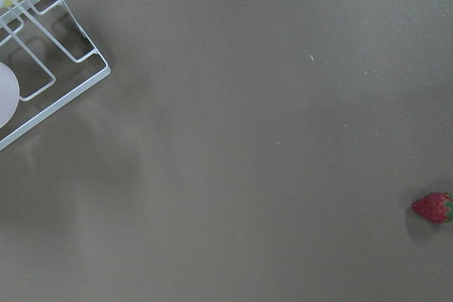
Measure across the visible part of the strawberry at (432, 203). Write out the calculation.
Real size ≈ 2.8 cm
Edge pixels: (432, 192), (432, 221)
Apparent size = 221 - 192 = 29 px
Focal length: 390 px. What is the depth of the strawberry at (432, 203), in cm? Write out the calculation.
Depth = focal length · real size / apparent size = 390 · 2.8 / 29 = 37.7 cm
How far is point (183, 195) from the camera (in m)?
0.411
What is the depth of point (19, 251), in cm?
41.2
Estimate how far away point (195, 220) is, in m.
0.406
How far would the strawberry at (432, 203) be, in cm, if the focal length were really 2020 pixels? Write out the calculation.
Depth = focal length · real size / apparent size = 2020 · 2.8 / 29 = 195.0 cm
